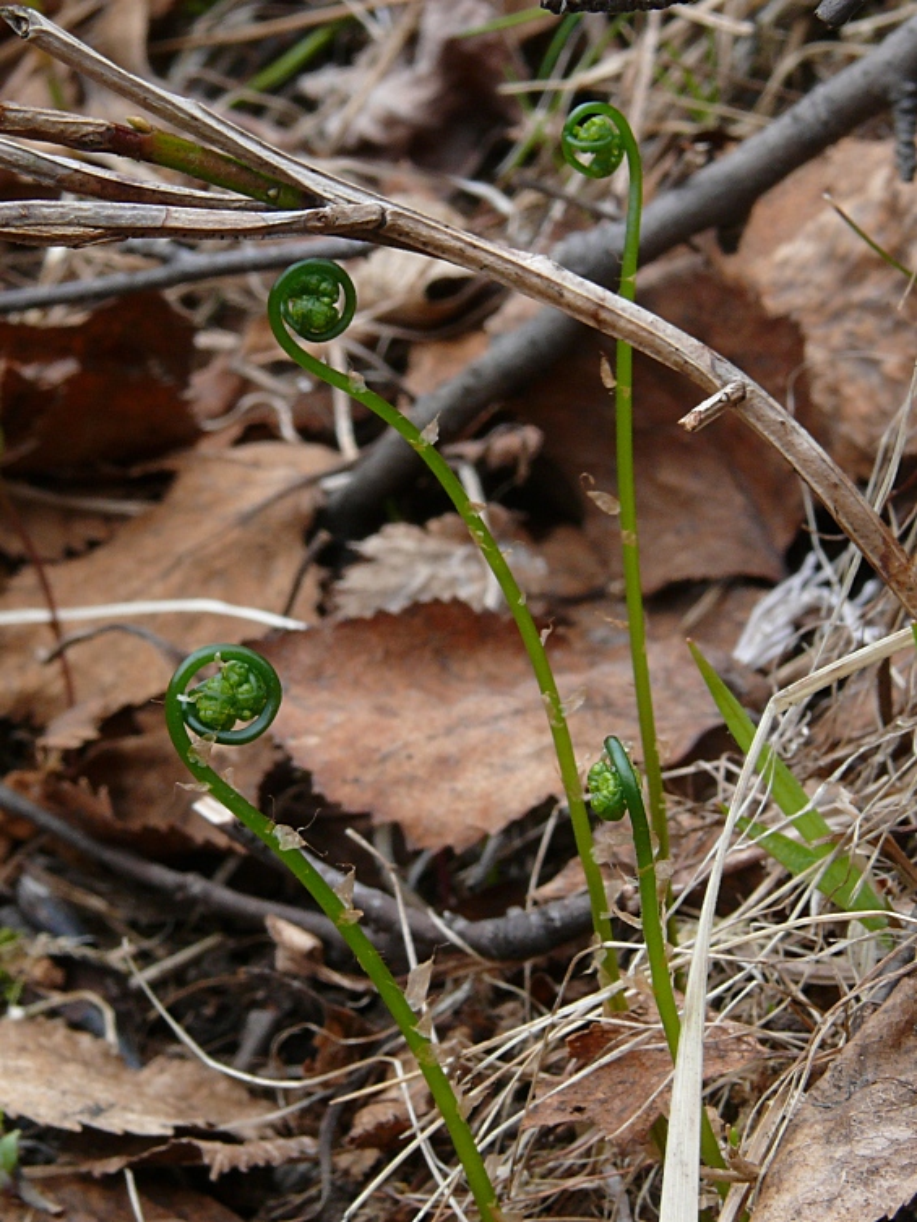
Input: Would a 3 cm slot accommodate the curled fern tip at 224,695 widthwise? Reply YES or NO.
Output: YES
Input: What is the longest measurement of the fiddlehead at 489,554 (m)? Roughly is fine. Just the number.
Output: 0.11
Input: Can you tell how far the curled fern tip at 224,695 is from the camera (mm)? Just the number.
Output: 247
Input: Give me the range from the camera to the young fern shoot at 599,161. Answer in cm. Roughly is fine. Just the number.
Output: 28
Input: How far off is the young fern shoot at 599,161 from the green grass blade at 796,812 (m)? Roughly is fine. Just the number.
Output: 0.10
